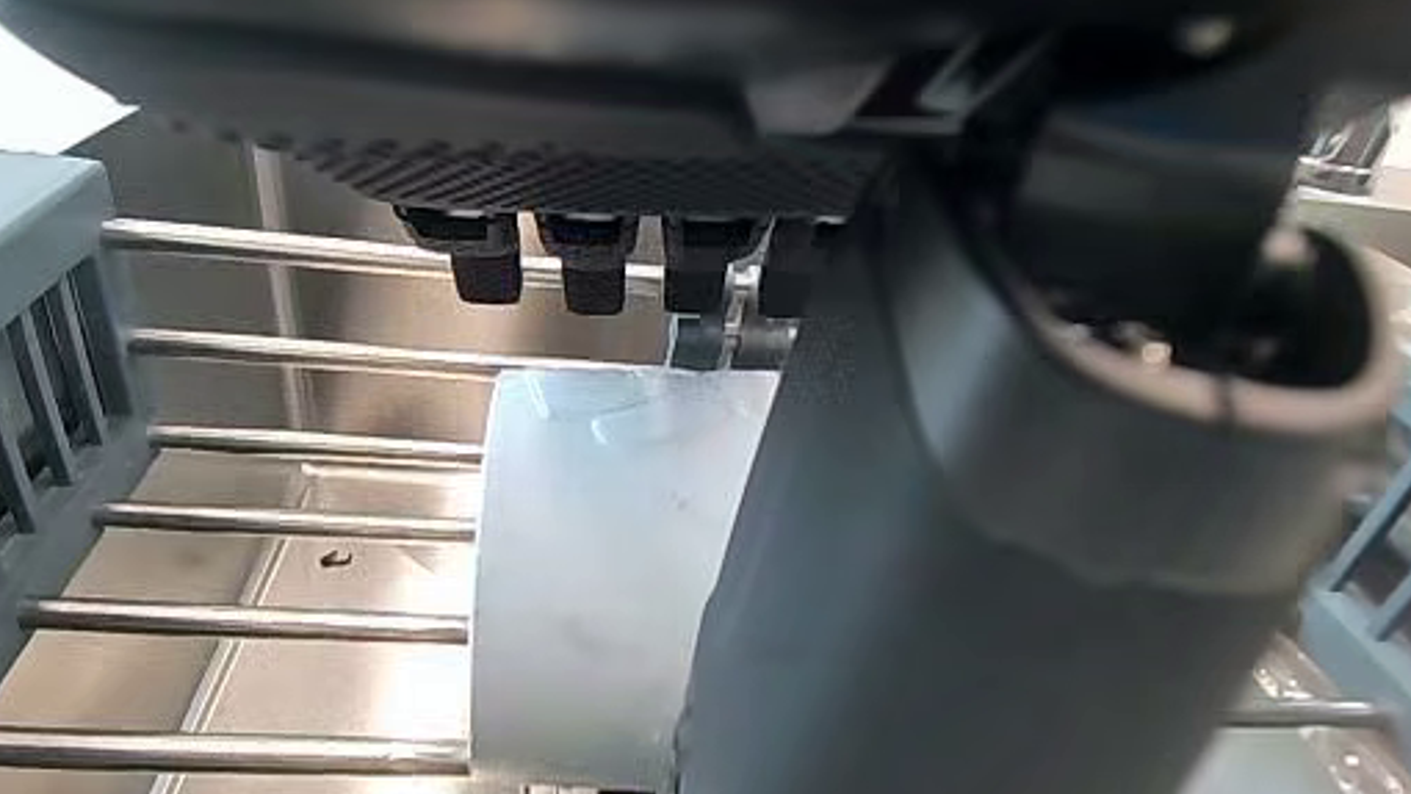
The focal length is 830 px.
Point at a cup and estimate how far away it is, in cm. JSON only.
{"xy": [582, 579], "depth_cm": 11.4}
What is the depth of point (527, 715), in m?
0.118
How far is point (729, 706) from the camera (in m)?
0.072
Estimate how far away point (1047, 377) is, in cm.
4.3
